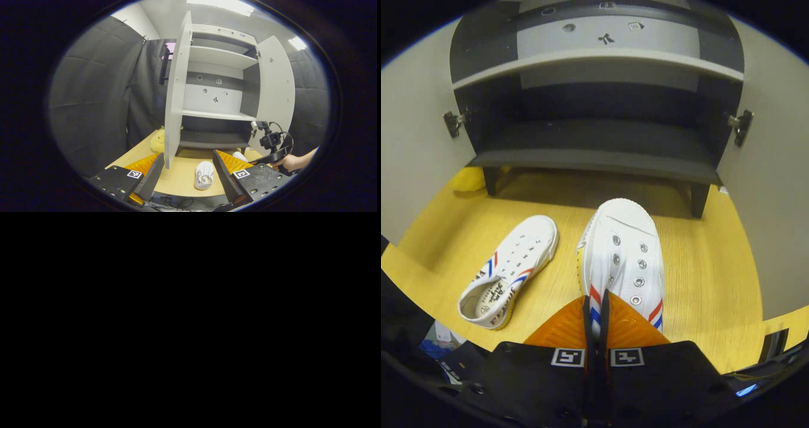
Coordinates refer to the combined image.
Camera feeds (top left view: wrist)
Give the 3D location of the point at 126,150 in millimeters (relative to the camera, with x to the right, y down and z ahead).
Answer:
(-758, 599, 827)

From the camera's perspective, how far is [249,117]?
1.671ft

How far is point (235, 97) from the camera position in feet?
2.584

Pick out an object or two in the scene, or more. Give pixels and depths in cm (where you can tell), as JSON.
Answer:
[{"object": "yellow plush toy", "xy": [158, 141], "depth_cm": 55.1}, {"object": "loose shoe", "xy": [204, 175], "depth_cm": 33.0}, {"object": "held shoe", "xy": [240, 156]}, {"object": "bottom shelf", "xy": [212, 138], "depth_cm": 62.2}]

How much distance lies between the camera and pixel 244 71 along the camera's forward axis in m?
0.711

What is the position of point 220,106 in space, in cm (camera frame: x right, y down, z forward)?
(27.6, -0.9, 80.1)

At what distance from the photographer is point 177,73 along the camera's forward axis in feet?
0.878

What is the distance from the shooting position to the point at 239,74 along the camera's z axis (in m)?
0.759

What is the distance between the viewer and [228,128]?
0.767 meters

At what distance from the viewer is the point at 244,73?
2.327 ft

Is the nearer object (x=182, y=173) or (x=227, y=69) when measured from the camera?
(x=182, y=173)

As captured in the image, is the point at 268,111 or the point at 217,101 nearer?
the point at 268,111

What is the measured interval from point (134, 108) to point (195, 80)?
744mm

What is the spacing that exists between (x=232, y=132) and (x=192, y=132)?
33.5 centimetres

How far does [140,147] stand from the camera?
56.4 cm

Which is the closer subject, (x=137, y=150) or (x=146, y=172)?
(x=146, y=172)

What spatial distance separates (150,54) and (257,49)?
109.4cm

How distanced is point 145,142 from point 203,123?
1.711 ft
